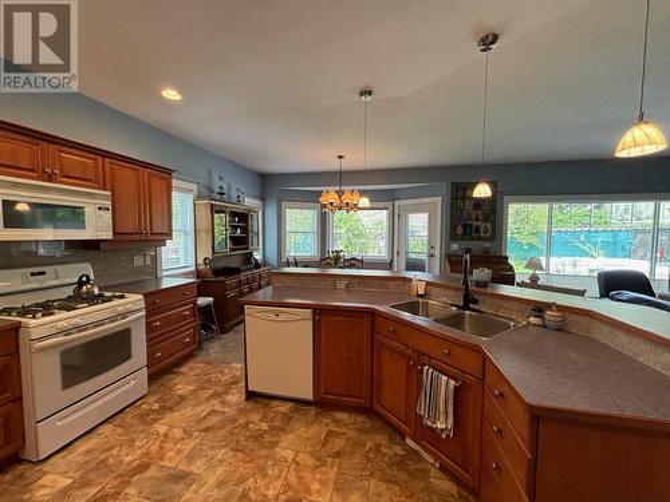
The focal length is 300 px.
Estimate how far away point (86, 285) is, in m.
2.361
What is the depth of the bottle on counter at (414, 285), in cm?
266.0
